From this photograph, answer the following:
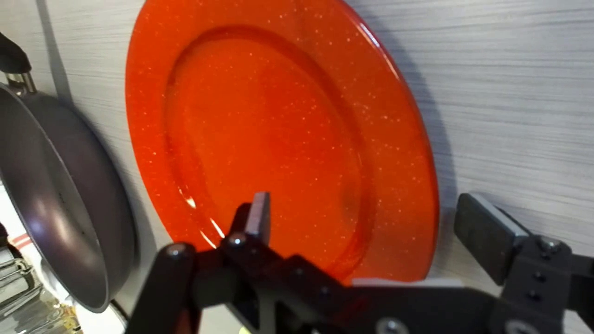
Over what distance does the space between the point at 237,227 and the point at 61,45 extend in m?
0.374

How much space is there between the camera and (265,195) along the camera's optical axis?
0.151 m

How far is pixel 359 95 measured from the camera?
6.39 inches

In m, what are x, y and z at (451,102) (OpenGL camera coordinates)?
(0.070, 0.029, -0.153)

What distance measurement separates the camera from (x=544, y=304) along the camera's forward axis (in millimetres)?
82

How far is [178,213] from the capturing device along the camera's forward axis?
11.99 inches

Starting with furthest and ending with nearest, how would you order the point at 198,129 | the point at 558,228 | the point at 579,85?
the point at 198,129, the point at 558,228, the point at 579,85

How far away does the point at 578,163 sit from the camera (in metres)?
0.133

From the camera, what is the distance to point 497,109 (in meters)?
0.143

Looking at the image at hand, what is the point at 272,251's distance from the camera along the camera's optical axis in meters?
0.111

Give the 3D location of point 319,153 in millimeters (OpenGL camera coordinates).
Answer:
(14, 8, -205)

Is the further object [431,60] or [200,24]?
[200,24]

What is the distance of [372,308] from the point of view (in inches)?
3.17

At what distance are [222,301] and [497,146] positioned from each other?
12.9 cm

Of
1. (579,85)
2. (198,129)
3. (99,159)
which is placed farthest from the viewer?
(99,159)

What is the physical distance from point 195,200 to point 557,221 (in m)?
0.253

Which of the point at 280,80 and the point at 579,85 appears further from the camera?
the point at 280,80

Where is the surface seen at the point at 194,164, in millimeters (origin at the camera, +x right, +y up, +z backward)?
(-86, 2, -288)

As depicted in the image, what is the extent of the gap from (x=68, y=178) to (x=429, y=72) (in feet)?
1.775

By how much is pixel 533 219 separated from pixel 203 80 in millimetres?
214

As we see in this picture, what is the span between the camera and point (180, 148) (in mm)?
290

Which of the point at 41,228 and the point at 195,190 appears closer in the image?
the point at 195,190

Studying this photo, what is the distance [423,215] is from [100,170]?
33.8 centimetres
